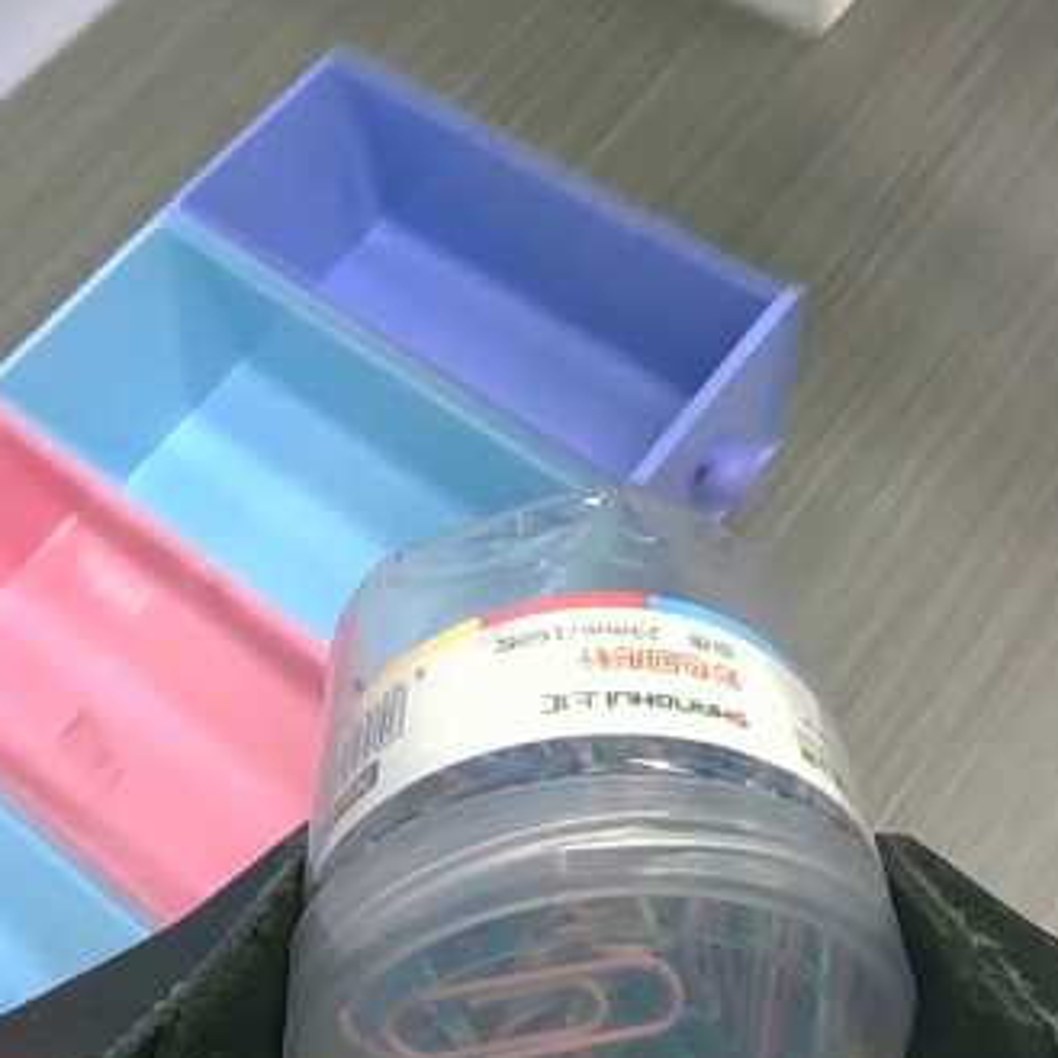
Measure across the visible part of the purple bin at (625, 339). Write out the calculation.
Real size ~ 18.0 cm
Edges: (236, 138), (782, 428)
Apparent size = sqrt((782 - 236)**2 + (428 - 138)**2) = 618 px
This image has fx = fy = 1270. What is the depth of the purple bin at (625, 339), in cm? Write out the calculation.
Distance = focal length * real size / apparent size = 1270 * 18.0 / 618 = 37.0 cm
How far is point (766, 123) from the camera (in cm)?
45.1
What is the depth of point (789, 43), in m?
0.46
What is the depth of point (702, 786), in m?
0.10
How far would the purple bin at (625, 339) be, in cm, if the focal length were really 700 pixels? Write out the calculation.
Distance = focal length * real size / apparent size = 700 * 18.0 / 618 = 20.4 cm
